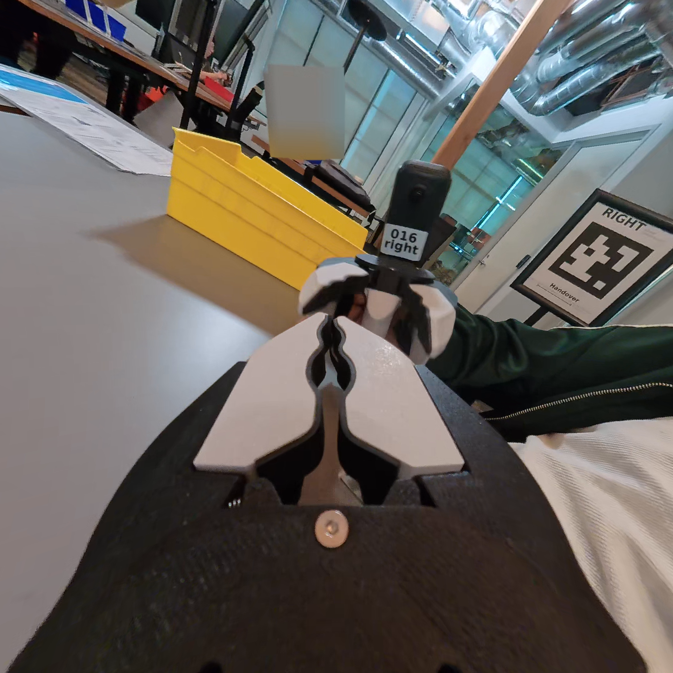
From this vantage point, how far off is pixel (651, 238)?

0.697 metres from the camera.

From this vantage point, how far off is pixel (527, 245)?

3.089 metres from the camera.

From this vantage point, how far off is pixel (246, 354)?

0.259 metres from the camera.

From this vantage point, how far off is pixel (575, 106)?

3.186 metres from the camera.

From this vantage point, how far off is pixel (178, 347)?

0.222 metres from the camera.

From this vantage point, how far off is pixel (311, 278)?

0.186 metres from the camera.

